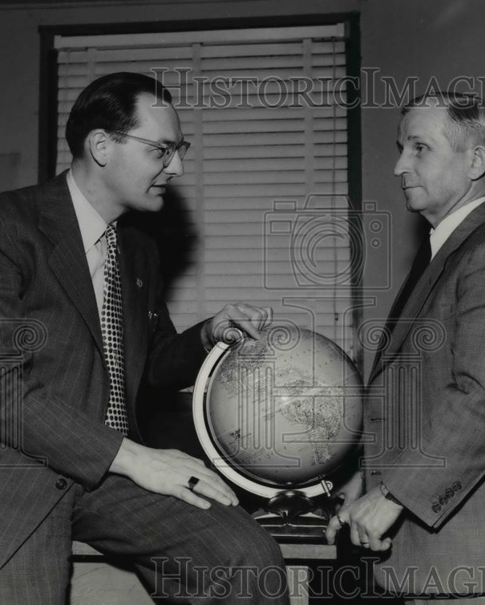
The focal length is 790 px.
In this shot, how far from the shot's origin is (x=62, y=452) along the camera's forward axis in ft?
6.85

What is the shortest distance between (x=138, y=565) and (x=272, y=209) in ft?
6.22

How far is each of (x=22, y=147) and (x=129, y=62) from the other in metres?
0.64

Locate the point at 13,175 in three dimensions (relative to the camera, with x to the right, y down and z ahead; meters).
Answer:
(-1.07, -0.59, 3.74)

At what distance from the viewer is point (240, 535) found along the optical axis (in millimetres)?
2039

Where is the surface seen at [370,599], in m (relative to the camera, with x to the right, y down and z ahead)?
(0.60, 1.39, 3.63)

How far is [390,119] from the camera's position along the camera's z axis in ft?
11.9

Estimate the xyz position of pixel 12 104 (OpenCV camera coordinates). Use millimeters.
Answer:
(-1082, -928, 3782)

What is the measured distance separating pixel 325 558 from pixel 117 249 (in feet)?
3.76

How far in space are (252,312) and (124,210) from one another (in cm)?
55

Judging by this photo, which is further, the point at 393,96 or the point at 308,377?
the point at 393,96

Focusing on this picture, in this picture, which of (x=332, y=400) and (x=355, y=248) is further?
(x=355, y=248)

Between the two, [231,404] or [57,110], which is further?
[57,110]

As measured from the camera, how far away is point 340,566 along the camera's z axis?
280cm

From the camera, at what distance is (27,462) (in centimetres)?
214

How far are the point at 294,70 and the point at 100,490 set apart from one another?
7.53ft

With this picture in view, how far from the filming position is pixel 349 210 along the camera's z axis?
3657 millimetres

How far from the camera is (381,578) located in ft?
7.11

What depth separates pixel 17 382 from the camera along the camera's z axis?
2.11m

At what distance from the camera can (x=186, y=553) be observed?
206 cm

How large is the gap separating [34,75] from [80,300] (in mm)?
1913
